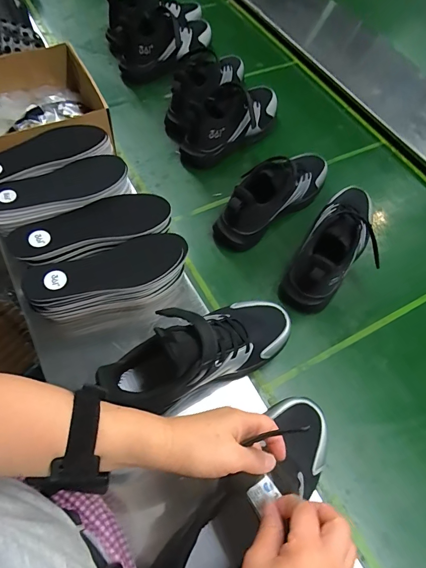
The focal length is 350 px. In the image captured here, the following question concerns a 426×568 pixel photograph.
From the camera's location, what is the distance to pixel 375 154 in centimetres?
72.7

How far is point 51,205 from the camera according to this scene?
19.15 inches

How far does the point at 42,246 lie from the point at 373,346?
502mm

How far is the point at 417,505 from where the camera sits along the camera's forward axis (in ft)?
1.436

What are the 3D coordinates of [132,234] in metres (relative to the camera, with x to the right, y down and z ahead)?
(-0.115, -0.071, 0.494)

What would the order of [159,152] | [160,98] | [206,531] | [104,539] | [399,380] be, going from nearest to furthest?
[104,539]
[206,531]
[399,380]
[159,152]
[160,98]

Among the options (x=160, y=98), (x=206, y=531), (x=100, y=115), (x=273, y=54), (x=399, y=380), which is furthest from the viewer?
(x=273, y=54)

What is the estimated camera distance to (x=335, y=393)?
497 mm

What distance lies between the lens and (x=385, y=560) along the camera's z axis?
40.7 centimetres

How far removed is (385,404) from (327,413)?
3.31 inches

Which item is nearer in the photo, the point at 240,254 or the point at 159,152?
the point at 240,254

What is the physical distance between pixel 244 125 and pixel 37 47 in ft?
1.351

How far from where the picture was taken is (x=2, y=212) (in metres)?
0.474

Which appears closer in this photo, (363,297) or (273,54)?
(363,297)

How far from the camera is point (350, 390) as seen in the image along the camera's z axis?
1.635 ft

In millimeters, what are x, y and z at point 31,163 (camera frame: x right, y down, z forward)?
(-266, -177, 507)

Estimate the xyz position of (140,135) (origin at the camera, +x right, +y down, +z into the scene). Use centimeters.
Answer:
(-15.3, -31.3, 72.8)

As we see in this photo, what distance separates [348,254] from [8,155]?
524mm

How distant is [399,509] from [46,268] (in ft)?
1.798

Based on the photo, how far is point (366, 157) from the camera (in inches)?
28.47

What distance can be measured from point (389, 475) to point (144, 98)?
852mm

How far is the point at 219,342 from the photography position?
15.75 inches

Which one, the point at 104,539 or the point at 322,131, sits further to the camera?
the point at 322,131
